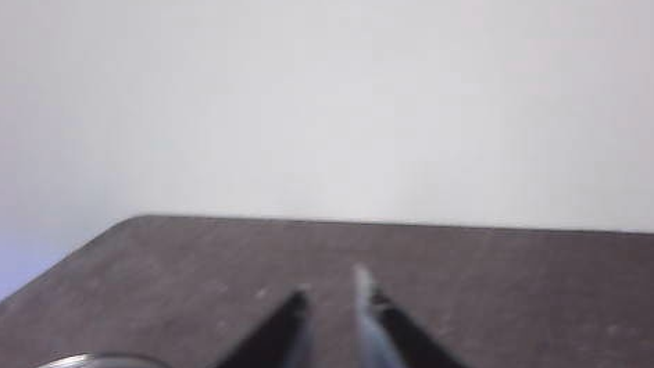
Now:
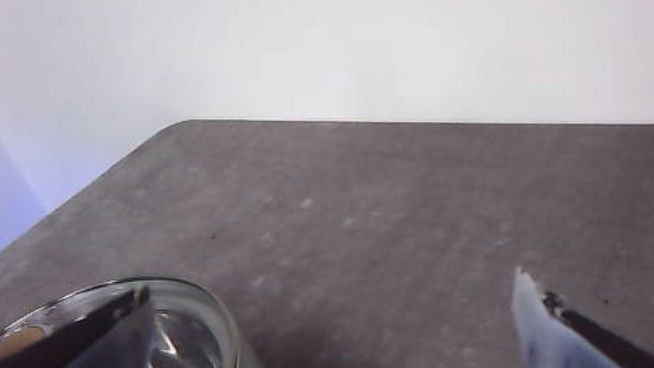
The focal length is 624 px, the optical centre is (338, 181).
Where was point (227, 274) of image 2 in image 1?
[181, 361]
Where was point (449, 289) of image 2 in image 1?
out of view
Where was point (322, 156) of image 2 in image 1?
[277, 250]
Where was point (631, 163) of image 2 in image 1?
[557, 262]
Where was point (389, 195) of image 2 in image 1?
[340, 287]
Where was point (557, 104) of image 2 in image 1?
[492, 209]
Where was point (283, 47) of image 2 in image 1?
[245, 149]
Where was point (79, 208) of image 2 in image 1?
[30, 297]
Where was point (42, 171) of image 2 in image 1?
out of view
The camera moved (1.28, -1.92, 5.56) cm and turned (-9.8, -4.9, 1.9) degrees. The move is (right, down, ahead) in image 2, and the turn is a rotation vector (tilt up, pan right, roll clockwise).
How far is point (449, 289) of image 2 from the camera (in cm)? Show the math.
In image 1: out of view, so can't triangulate
Depth ≈ 57.9 cm
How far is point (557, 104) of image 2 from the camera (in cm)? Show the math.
In image 1: (492, 209)
Lens distortion: small
With the camera's turn undone = (492, 209) rotated by (9.8, 4.9, -1.9) degrees = (551, 95)
Shift in y = 95 − 104 = -9 px, too small to triangulate
Depth ≈ 75.9 cm
